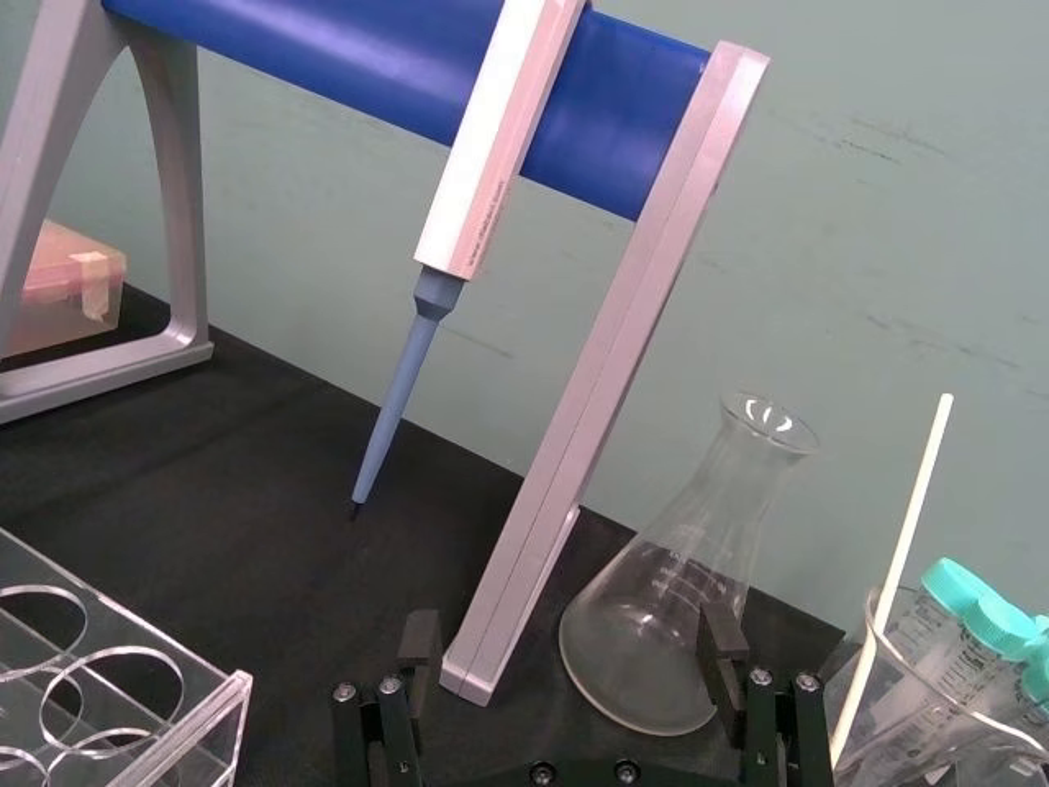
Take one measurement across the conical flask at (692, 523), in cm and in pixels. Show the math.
Actual size: about 15.5 cm
Edges: (616, 720), (743, 393)
Size in pixels = sqrt((743 - 616)^2 + (720 - 393)^2) = 351 px
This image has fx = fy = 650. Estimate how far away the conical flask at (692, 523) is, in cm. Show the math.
Depth = focal length * actual size / size in pixels = 650 * 15.5 / 351 = 28.7 cm
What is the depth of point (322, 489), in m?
0.369
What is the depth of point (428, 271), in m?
0.238
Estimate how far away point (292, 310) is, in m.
0.794
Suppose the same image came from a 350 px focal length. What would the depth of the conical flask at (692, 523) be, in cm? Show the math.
Depth = focal length * actual size / size in pixels = 350 * 15.5 / 351 = 15.5 cm
